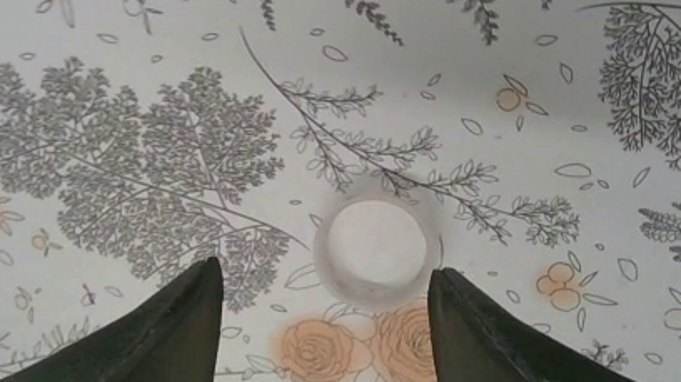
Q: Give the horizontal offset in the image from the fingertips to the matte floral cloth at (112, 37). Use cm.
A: Left: 7.7 cm.
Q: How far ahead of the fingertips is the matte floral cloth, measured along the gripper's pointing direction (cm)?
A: 11.0 cm.
